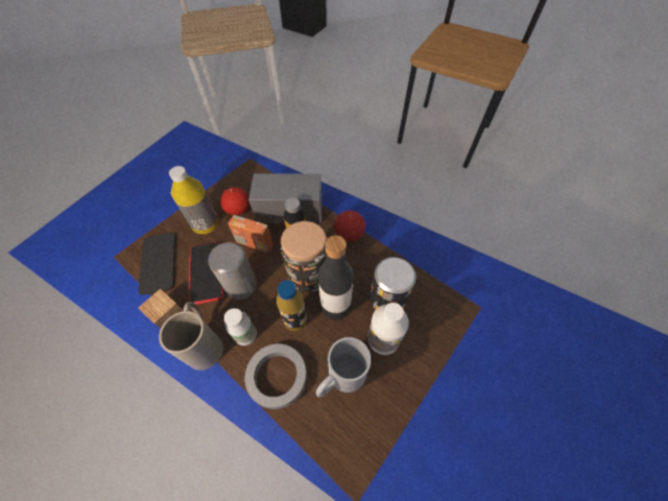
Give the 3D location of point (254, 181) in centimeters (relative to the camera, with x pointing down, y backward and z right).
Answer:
(-15.7, -75.0, -18.1)

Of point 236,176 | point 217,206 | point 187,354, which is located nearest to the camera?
point 187,354

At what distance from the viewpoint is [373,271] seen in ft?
2.368

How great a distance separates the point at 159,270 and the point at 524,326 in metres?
0.765

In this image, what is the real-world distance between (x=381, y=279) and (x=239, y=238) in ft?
1.123

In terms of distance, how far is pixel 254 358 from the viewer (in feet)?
1.969

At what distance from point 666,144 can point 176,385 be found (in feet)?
8.878

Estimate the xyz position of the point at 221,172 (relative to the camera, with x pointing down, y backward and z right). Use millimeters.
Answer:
(-209, -889, -301)

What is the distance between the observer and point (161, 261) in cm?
73.0

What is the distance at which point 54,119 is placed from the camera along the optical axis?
199.0 cm

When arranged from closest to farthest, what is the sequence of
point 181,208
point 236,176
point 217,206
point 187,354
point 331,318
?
point 187,354 < point 331,318 < point 181,208 < point 217,206 < point 236,176

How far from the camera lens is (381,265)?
0.603 m

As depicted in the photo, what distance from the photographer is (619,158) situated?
1.780m

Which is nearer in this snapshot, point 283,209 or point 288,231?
point 288,231

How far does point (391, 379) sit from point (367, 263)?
246 mm

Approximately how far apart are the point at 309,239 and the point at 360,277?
0.563ft

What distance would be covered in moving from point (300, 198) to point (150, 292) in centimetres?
36.9

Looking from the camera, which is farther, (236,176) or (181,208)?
(236,176)

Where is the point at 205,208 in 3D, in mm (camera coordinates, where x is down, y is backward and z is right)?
(-92, -725, -282)

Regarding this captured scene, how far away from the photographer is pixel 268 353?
605 mm

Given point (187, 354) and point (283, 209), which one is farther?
point (283, 209)

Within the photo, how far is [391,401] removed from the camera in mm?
582

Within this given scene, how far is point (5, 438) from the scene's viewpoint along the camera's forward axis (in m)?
1.089
